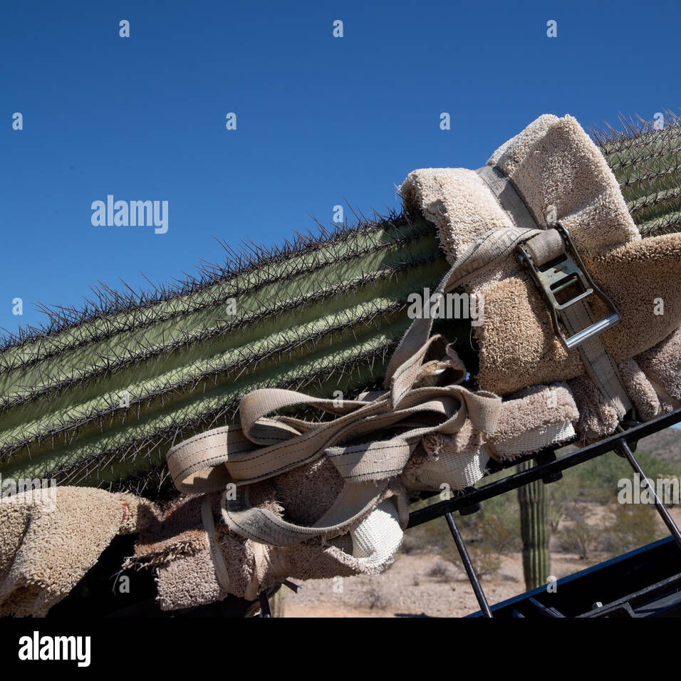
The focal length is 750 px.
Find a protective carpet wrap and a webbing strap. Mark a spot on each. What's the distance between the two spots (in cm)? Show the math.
Protective carpet wrap: pixel (593, 231), depth ≈ 101.2 cm
Webbing strap: pixel (350, 434), depth ≈ 97.9 cm
Gap in the image plane ≈ 42.2 cm
Depth gap = 101.2 - 97.9 = 3.3 cm
Total distance = sqrt(gap in the image plane^2 + depth gap^2) = sqrt(42.2^2 + 3.3^2) = 42.3 cm
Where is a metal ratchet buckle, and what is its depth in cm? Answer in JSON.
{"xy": [567, 288], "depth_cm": 103.8}
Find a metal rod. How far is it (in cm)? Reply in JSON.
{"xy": [658, 503], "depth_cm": 97.4}
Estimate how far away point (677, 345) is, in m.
1.051
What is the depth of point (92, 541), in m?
0.952
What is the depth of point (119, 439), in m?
1.039
